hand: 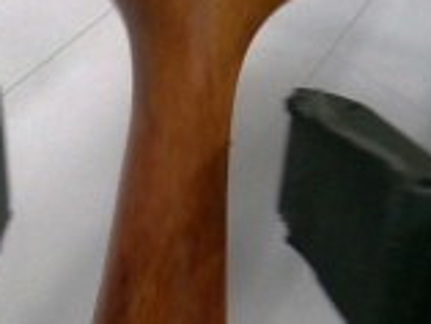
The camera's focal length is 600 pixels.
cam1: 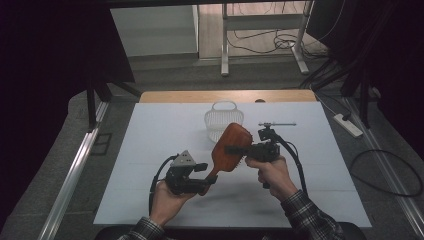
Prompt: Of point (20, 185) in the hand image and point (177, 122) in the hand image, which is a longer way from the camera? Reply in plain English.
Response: Point (20, 185) in the hand image, I'd say.

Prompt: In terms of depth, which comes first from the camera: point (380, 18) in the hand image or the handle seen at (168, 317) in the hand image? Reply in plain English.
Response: The handle seen at (168, 317) in the hand image is closest.

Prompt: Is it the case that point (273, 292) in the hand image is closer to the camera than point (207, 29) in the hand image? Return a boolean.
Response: false

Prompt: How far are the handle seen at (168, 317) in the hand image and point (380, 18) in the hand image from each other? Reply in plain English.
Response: About 29.2 centimetres apart.

